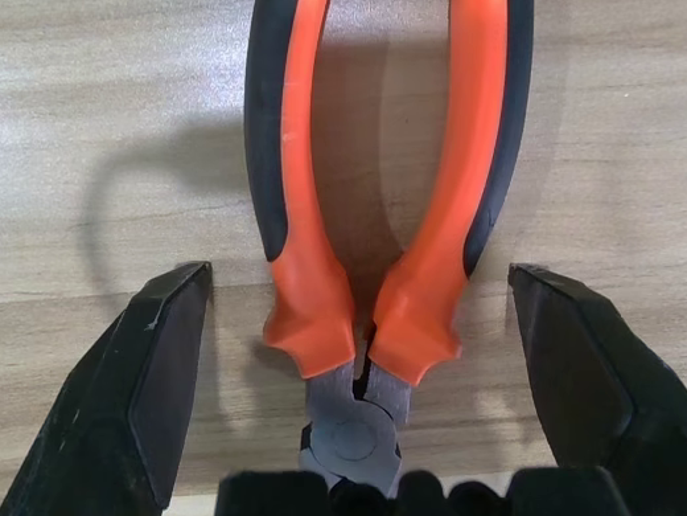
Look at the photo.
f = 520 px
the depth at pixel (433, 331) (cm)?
Approximately 11.2 centimetres.

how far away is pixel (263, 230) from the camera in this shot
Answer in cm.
Pixel (263, 230) sits about 10.9 centimetres away.

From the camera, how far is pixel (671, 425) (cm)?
The depth is 7.6 centimetres.

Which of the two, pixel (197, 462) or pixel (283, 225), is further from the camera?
My answer is pixel (197, 462).

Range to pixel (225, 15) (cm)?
I'd say 11.2 centimetres.

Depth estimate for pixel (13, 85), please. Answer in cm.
About 11.2 centimetres.

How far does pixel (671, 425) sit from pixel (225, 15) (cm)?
They're about 11.1 centimetres apart.

